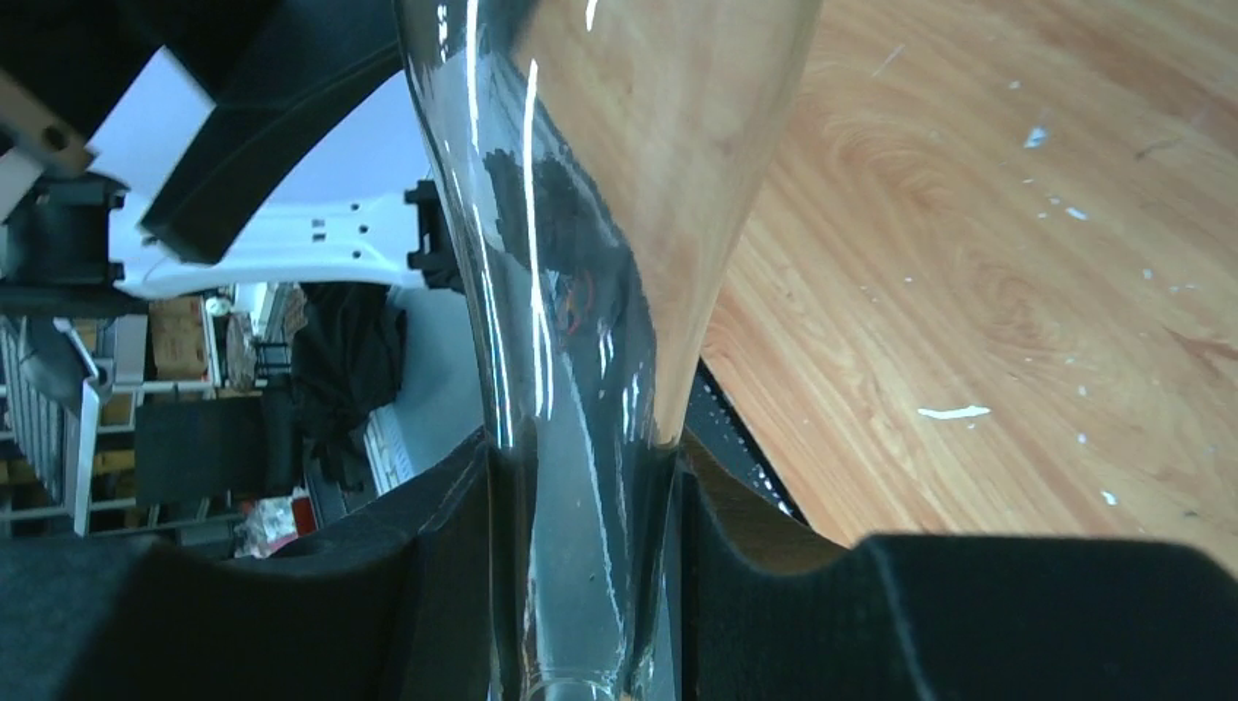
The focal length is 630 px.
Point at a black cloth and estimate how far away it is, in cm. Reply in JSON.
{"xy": [349, 339], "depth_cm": 84.4}
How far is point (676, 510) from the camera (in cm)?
10.2
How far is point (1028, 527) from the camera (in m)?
0.29
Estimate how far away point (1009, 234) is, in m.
0.30
